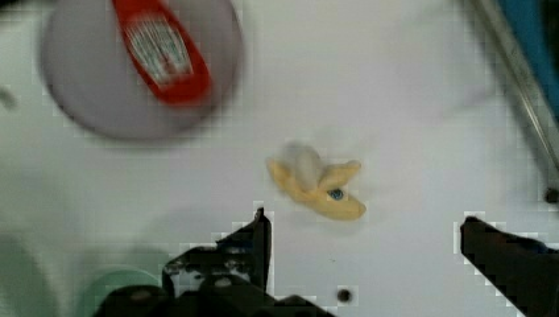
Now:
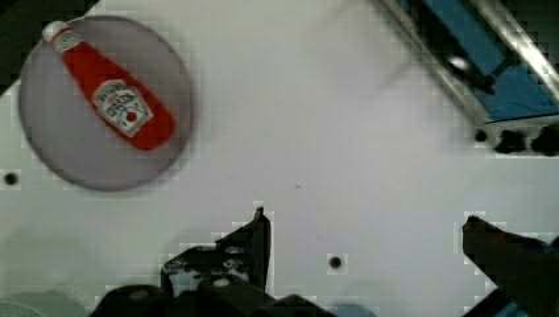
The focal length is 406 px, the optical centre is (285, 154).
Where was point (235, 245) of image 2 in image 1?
on the gripper
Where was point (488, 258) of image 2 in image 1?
on the gripper
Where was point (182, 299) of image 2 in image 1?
on the gripper
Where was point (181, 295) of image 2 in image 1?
on the gripper
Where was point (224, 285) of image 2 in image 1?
on the gripper
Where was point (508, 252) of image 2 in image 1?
on the gripper
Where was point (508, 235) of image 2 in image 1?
on the gripper
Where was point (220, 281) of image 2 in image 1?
on the gripper
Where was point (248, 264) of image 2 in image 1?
on the gripper
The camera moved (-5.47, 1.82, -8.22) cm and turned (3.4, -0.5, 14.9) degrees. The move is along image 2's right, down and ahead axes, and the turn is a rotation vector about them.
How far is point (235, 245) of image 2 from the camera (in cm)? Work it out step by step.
Match in image 1: it moves with the camera, so can't triangulate
Depth ≈ 12.6 cm
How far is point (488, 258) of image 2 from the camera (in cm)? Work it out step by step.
Match in image 1: it moves with the camera, so can't triangulate
Depth ≈ 14.7 cm
